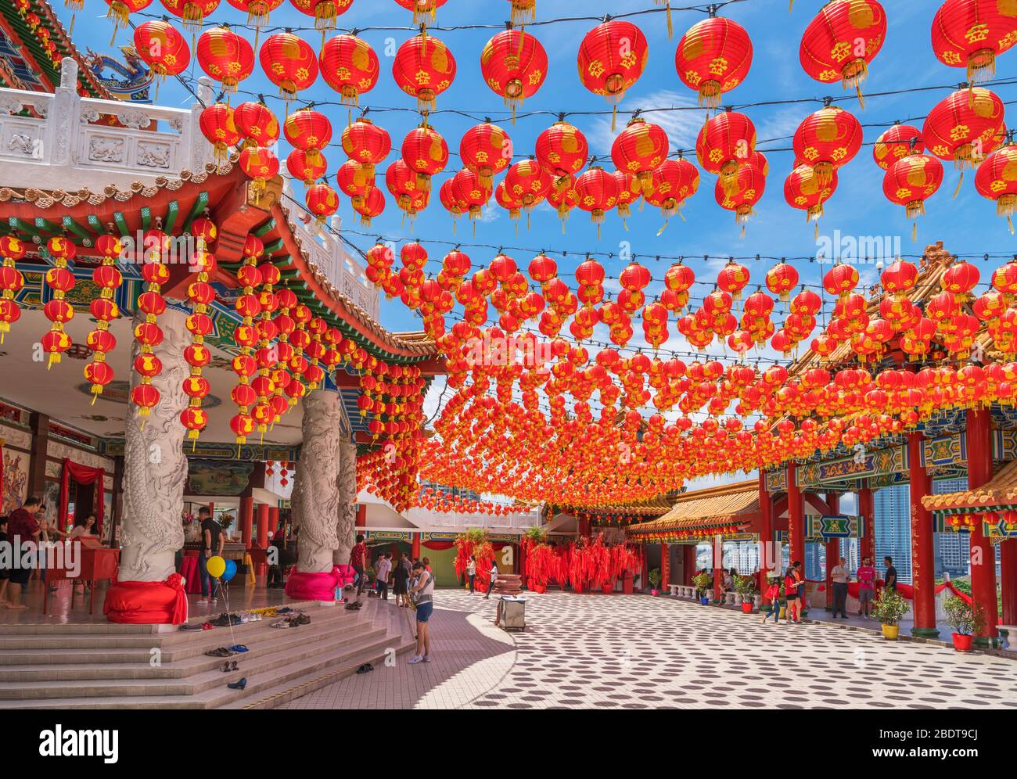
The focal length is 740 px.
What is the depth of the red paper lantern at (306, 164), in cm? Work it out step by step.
Opposite edges: (286, 166), (326, 166)
Real size ≈ 29.0 cm
Size in the image = 326 - 286 = 40 px
Distance = focal length · real size / size in the image = 740 · 29.0 / 40 = 536.5 cm
